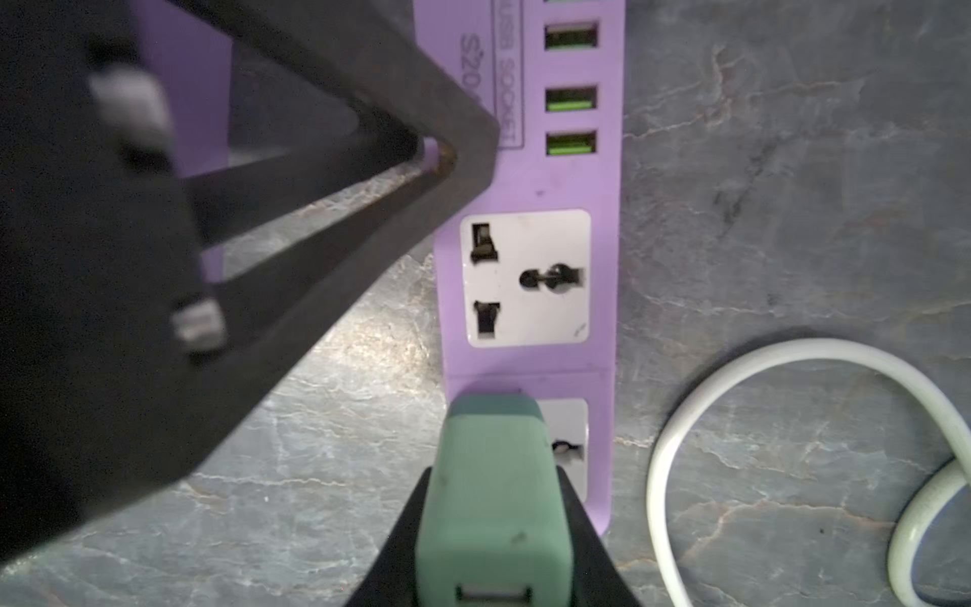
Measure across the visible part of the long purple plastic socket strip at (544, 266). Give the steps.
True size ≈ 4.8 cm
Edges: (436, 266), (617, 266)
Size in pixels = 617 - 436 = 181 px
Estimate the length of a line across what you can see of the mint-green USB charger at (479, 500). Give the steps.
True size ≈ 2.5 cm
Edges: (425, 500), (562, 500)
Size in pixels = 562 - 425 = 137 px
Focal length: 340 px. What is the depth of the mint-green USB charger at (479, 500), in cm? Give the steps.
Distance from the camera = focal length × true size / size in pixels = 340 × 2.5 / 137 = 6.2 cm
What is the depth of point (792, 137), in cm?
11.4
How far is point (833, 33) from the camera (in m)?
0.11
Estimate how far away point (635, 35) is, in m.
0.11
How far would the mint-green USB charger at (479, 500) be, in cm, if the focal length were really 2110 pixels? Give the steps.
Distance from the camera = focal length × true size / size in pixels = 2110 × 2.5 / 137 = 38.5 cm
